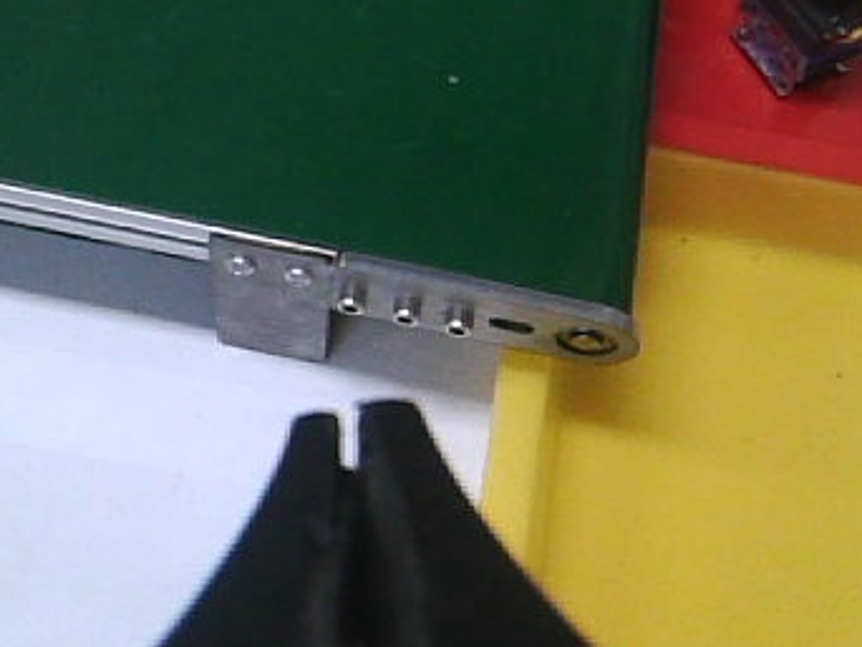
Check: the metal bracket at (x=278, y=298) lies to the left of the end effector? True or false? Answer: true
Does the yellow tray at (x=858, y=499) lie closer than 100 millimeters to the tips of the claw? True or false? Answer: false
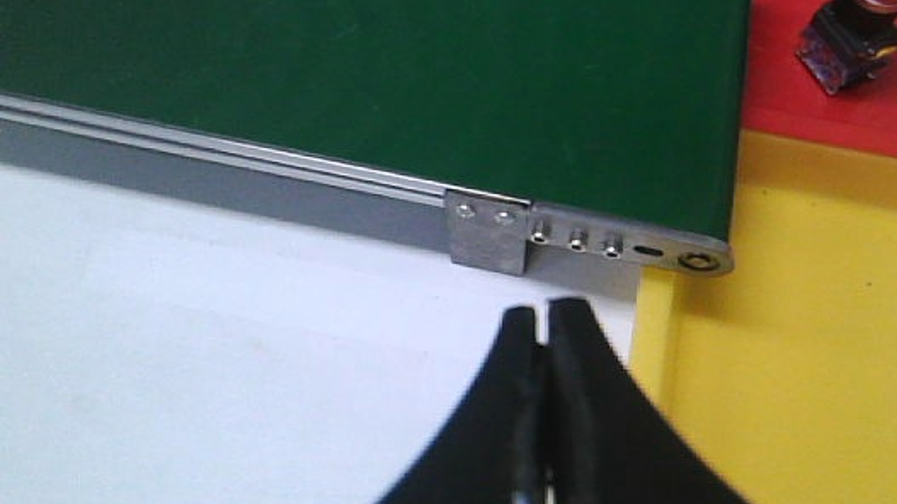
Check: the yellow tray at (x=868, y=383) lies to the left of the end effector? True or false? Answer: false
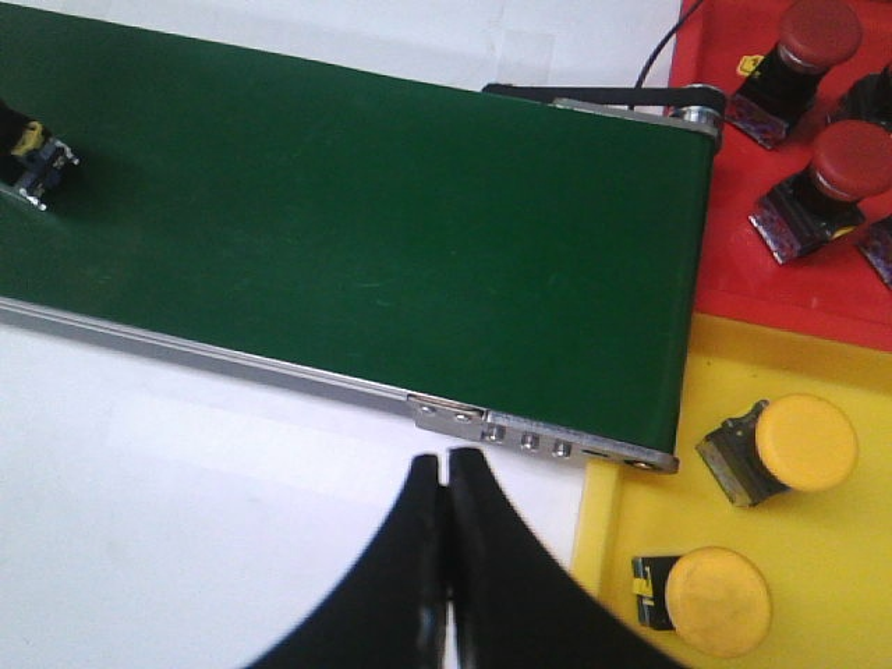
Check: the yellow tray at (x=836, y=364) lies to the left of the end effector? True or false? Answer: false
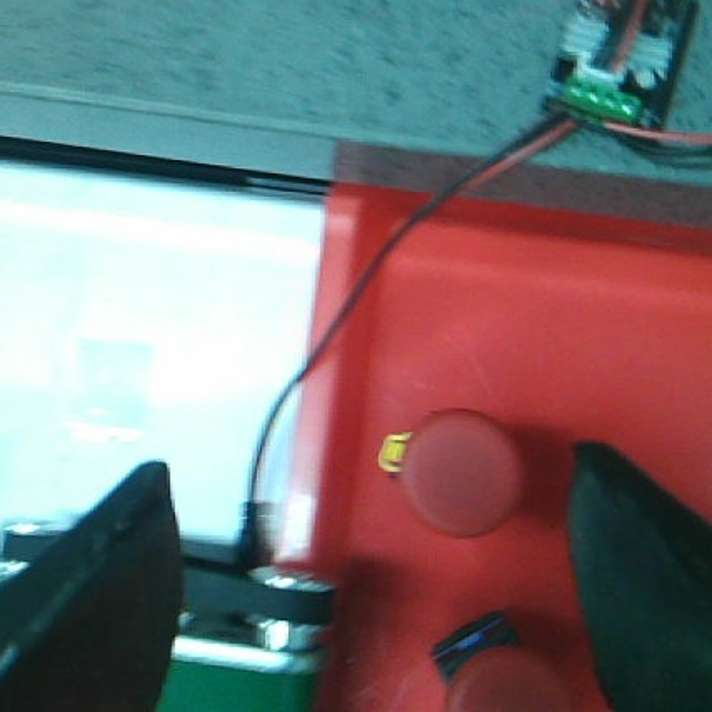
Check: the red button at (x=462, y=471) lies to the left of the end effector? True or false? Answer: false
